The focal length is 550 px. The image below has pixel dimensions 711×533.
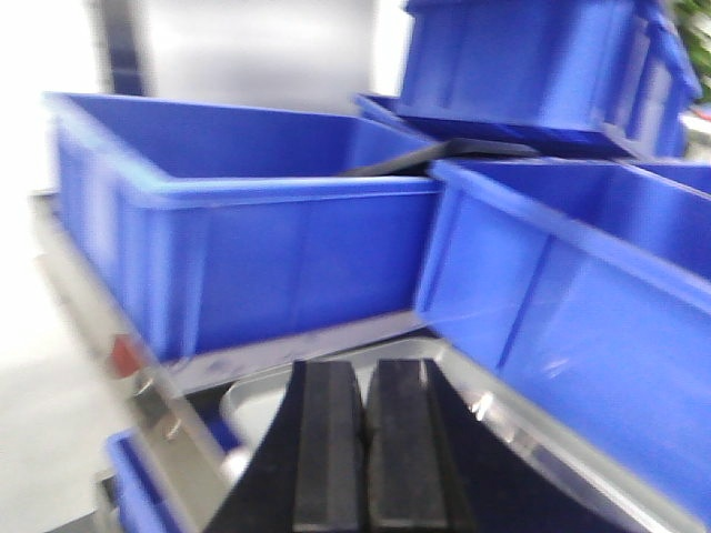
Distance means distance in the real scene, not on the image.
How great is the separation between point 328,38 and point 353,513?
1066 mm

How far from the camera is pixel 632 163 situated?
0.827 metres

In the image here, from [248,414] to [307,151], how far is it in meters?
0.473

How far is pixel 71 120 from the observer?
529 mm

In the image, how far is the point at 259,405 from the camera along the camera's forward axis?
0.489m

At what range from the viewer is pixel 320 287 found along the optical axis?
0.540 m

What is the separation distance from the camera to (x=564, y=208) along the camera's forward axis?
728 mm

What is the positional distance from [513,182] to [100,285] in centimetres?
45.4

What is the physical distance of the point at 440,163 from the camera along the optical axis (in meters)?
0.536

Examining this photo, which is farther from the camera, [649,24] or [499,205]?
[649,24]

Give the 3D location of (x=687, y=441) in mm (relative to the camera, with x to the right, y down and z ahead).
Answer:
(236, 137, 396)

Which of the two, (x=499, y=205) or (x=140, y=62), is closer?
(x=499, y=205)

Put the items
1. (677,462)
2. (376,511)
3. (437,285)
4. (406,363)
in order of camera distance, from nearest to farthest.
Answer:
(376,511) → (406,363) → (677,462) → (437,285)

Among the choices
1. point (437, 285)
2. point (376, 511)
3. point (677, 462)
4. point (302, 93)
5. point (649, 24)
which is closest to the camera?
point (376, 511)

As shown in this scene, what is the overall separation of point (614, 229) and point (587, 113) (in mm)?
205

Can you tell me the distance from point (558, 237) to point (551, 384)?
0.426 feet

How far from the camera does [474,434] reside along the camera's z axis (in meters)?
0.090

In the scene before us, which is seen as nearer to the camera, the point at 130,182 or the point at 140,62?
the point at 130,182

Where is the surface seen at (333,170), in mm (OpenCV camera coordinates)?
(-36, -130, 897)

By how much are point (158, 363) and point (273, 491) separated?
1.439ft

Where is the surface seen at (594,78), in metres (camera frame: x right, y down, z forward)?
(0.280, -0.202, 0.652)

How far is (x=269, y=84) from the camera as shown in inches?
39.84

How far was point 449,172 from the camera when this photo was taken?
52.5 cm
